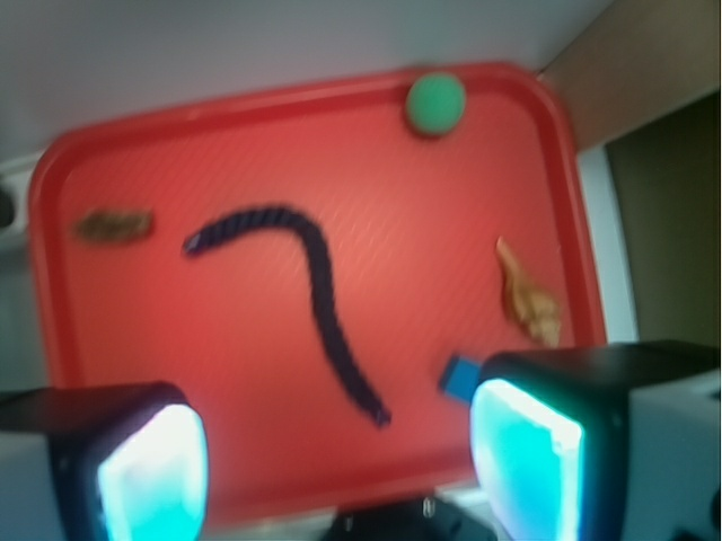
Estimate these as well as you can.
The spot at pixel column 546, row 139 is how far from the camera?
It's 27.2 cm away.
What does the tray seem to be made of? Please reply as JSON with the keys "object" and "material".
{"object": "tray", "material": "plastic"}
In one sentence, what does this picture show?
It shows a robot gripper's view over a red tray with a few small, differently coloured objects spread out on it.
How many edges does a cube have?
A cube has 12 edges.
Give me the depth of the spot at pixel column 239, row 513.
Depth: 25.4 cm.
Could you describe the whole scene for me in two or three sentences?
A red tray with rounded corners holds a handful of small objects: a long, dark, bent piece that looks twisted or ridged, a green ball, a blue block, a tan spiral shell and a brownish lump. Two dark gripper fingers with glowing blue-green pads reach in from the bottom of the view. Pale surfaces and a wooden-looking panel surround the tray.
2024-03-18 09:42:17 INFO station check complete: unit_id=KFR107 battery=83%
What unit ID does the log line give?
The unit ID in the log line is KFR107.
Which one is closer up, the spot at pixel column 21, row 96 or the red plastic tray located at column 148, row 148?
The spot at pixel column 21, row 96 is nearer.
